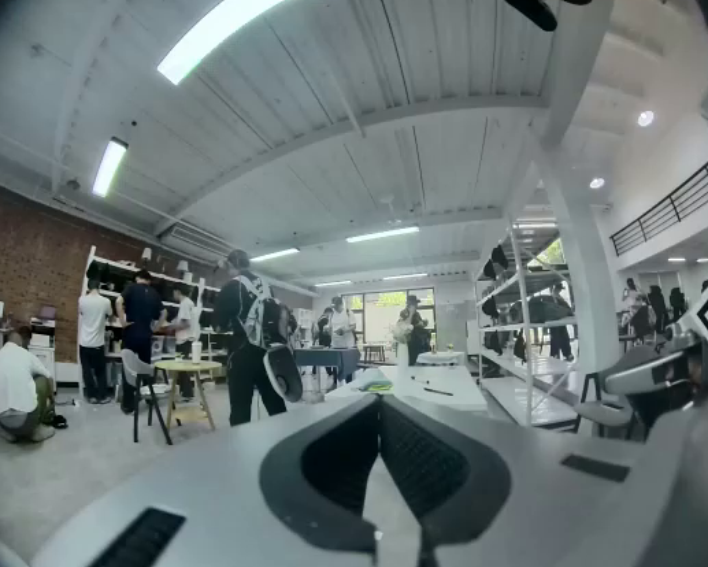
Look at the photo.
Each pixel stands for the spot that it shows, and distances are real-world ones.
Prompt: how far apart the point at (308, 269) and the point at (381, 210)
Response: ~2661mm.

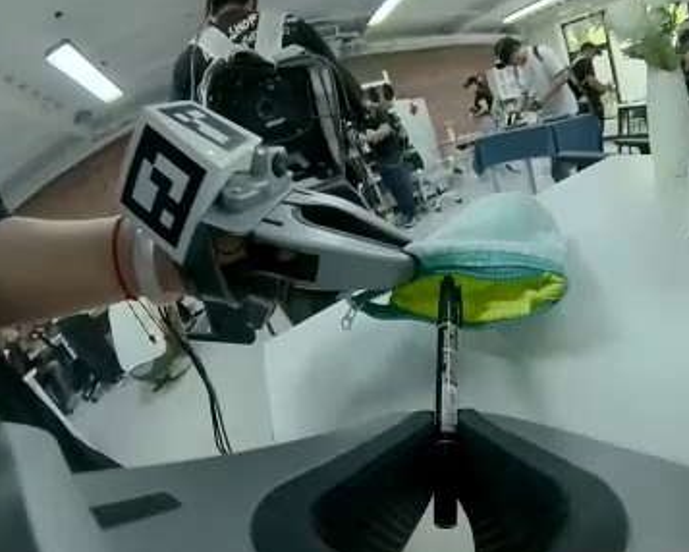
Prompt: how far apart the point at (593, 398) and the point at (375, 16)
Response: ~3987mm.

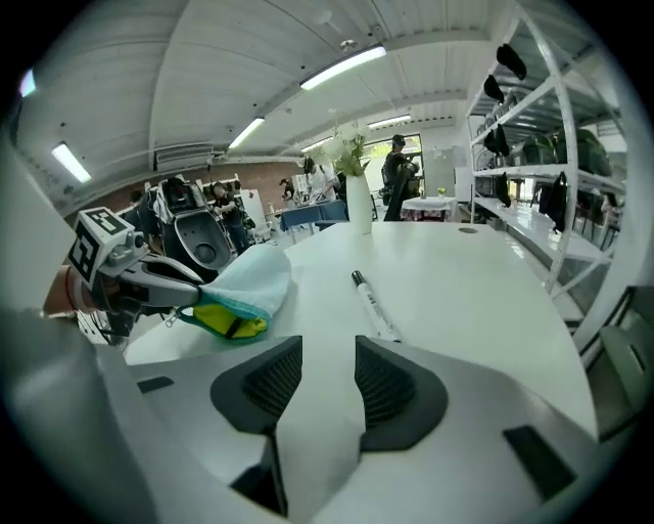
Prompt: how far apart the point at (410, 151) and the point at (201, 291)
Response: ~5998mm.

